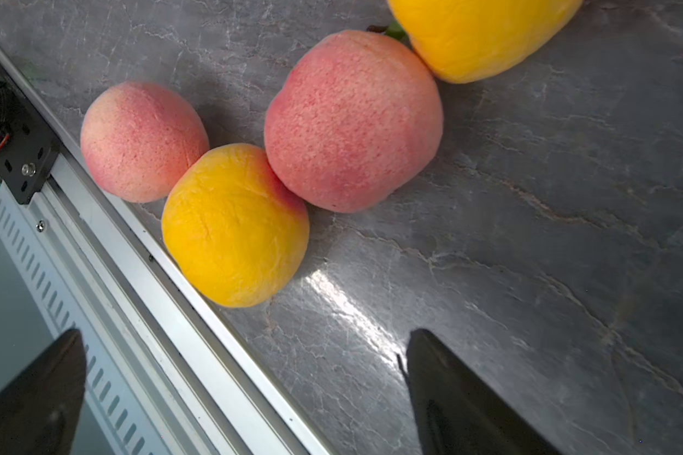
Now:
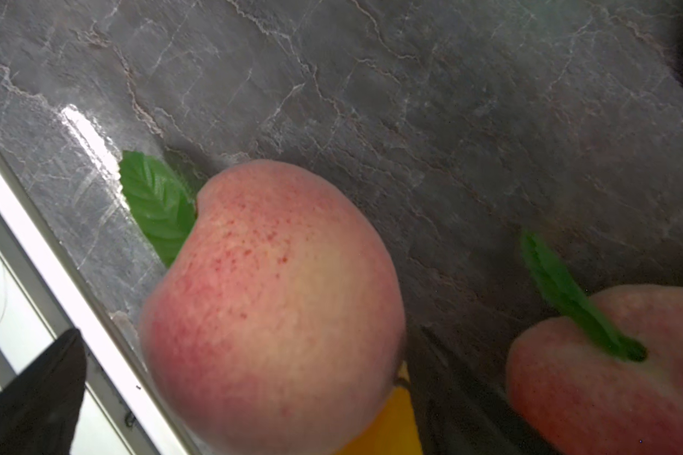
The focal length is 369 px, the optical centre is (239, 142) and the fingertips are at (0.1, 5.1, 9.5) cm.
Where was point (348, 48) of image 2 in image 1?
[196, 23]
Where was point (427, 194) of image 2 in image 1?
[250, 73]
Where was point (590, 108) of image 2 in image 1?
out of view
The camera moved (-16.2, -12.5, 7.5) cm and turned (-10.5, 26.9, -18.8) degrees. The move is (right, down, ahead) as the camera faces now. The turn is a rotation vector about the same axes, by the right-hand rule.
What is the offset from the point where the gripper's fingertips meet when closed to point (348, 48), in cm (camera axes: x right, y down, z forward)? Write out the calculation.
Same point in image 1: (196, 23)
Lens distortion: small
Corrected for the turn = (196, 23) rotated by (10.5, -26.9, 18.8) degrees = (53, -128)
Disparity in x = 53 - 348 = -295 px
Pixels from centre = 53 - 239 = -186 px
Depth = (focal length * move right - pixels from centre * move ahead) / disparity = (369 * (-16.2) - (-186) * 7.5) / (-295) = (-5977.8 - (-1395)) / (-295) = -4582.8 / (-295) = 15.5 cm
Right of the camera ~ 4.6 cm
Down from the camera ~ -3.7 cm
From the fingertips = (right, down, depth) - fingertips = (4.6, -3.7, 15.5) - (0.1, 5.1, 9.5) = (4.5, -8.8, 6.0) cm
Between the fingers? no
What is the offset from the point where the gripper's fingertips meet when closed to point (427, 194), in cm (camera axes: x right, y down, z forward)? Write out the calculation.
Same point in image 1: (250, 73)
Lens distortion: small
Corrected for the turn = (250, 73) rotated by (10.5, -26.9, 18.8) degrees = (103, -33)
Disparity in x = 103 - 427 = -324 px
Pixels from centre = 103 - 239 = -136 px
Depth = (focal length * move right - pixels from centre * move ahead) / disparity = (369 * (-16.2) - (-136) * 7.5) / (-324) = (-5977.8 - (-1020)) / (-324) = -4957.8 / (-324) = 15.3 cm
Right of the camera ~ 7.8 cm
Down from the camera ~ 2.0 cm
From the fingertips = (right, down, depth) - fingertips = (7.8, 2.0, 15.3) - (0.1, 5.1, 9.5) = (7.7, -3.1, 5.8) cm
Between the fingers? no
